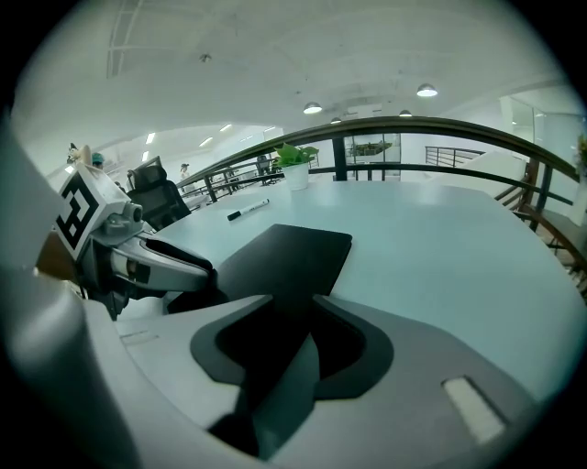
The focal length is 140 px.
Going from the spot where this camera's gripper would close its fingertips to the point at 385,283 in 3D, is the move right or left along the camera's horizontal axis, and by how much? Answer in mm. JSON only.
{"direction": "right", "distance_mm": 103}

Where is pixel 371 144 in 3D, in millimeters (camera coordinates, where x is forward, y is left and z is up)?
(5523, -3702, 4045)

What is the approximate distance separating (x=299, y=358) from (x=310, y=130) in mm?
844

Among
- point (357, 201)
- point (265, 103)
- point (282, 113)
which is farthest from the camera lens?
point (282, 113)

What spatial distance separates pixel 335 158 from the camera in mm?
687

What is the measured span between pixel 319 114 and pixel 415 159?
4876 millimetres

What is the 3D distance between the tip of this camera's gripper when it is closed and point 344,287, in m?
0.07

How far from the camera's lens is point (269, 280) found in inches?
5.26

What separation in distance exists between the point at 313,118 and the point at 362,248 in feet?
23.45

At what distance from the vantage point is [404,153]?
501.3 cm

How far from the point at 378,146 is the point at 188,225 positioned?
7.78m

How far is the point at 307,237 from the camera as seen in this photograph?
6.86 inches

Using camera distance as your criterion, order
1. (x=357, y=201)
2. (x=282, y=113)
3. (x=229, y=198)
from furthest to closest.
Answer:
(x=282, y=113) → (x=229, y=198) → (x=357, y=201)

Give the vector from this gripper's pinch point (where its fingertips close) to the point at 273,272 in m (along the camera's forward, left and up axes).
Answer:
(0.033, 0.014, 0.008)

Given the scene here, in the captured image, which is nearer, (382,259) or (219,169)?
(382,259)

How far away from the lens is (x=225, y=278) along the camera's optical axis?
0.472 ft

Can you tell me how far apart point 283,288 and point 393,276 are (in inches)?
4.69

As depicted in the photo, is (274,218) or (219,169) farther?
(219,169)

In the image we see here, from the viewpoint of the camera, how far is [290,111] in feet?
13.23

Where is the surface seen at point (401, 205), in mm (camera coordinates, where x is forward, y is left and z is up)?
(272, -246, 54)

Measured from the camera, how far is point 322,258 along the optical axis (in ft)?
0.47

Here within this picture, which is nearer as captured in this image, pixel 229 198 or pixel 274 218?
pixel 274 218

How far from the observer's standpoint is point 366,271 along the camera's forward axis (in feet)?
0.48

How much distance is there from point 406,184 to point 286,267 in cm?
51.6

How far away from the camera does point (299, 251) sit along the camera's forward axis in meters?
0.16

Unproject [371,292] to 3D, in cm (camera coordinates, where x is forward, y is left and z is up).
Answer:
(12.2, -7.8, -6.4)
